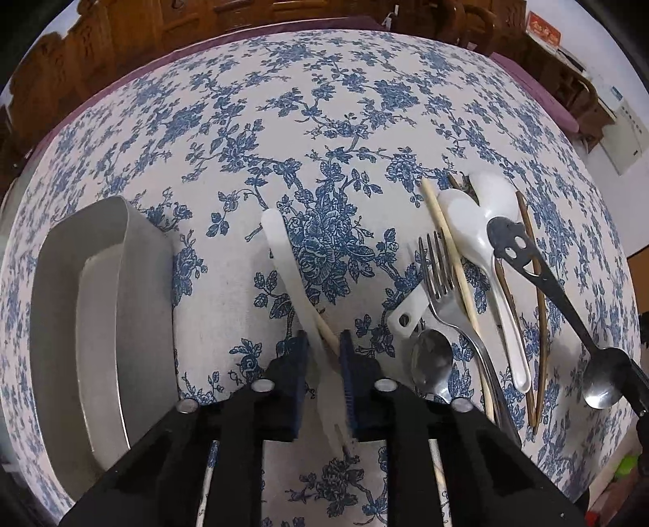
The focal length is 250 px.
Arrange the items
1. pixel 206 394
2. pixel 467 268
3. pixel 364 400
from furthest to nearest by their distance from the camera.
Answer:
1. pixel 467 268
2. pixel 206 394
3. pixel 364 400

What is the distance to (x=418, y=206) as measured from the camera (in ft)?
0.531

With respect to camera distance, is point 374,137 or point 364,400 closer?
point 364,400

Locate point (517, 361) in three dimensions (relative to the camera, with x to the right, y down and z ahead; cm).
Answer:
(13.1, 5.8, 12.4)

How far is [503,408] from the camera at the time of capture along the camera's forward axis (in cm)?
11.5

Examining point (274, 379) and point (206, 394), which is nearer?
point (274, 379)

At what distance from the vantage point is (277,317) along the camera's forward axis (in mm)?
138

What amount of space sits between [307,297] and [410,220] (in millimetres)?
85

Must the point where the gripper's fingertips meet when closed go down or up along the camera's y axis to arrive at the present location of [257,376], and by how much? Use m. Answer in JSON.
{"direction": "down", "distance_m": 0.021}

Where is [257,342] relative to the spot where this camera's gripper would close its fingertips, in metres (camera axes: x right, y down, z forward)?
(-0.037, 0.003, 0.003)

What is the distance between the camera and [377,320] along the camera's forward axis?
13.8cm

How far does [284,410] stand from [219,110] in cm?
26.4

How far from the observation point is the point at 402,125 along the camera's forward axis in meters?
0.189

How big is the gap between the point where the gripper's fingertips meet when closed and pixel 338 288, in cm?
3.1

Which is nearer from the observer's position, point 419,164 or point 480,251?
point 480,251

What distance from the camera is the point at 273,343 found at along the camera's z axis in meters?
0.134

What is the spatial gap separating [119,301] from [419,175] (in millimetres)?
208

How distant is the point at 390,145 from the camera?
0.180 meters

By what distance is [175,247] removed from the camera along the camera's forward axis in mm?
151

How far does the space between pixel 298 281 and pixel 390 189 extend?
0.302ft

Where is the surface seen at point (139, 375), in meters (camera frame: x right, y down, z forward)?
(-0.091, 0.049, 0.090)

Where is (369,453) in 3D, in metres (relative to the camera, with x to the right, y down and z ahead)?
(0.026, 0.101, 0.114)

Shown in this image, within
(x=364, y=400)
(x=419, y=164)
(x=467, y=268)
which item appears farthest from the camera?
(x=419, y=164)

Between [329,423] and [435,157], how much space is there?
0.692ft

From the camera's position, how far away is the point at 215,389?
4.91 inches

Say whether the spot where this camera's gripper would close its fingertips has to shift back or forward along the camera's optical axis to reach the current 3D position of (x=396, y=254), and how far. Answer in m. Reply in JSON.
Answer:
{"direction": "forward", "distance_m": 0.020}

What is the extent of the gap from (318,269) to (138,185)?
18.5cm
